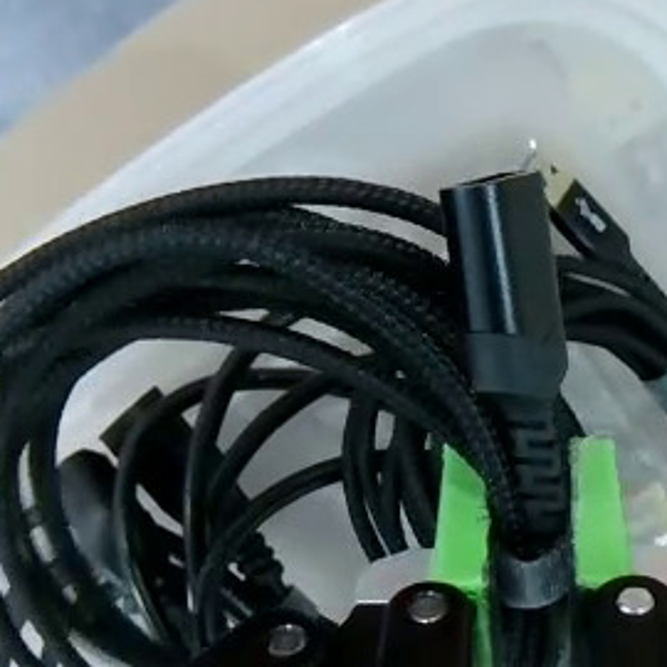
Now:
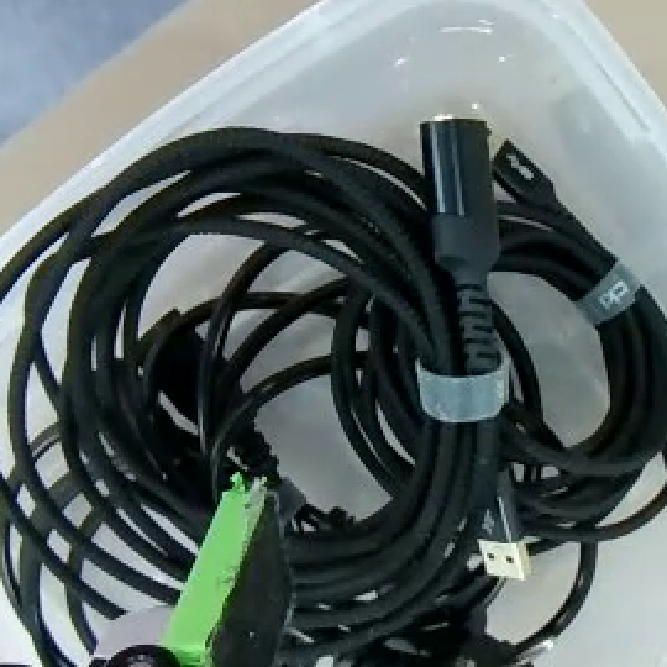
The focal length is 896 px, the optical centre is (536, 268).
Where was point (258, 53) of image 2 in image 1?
[260, 91]
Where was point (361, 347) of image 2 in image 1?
[383, 444]
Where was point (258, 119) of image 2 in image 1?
[267, 169]
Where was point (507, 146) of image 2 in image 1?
[575, 189]
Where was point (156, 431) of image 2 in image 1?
[139, 538]
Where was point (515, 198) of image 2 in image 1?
[581, 253]
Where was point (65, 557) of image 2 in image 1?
[40, 654]
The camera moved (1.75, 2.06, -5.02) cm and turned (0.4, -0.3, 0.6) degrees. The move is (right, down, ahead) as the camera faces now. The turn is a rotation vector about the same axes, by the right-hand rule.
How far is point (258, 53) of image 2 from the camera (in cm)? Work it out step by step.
Match in image 1: (260, 91)
Lens distortion: too large to triangulate
Depth ≈ 18.4 cm
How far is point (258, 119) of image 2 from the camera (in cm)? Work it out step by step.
Match in image 1: (267, 169)
Lens distortion: too large to triangulate
Depth ≈ 22.0 cm
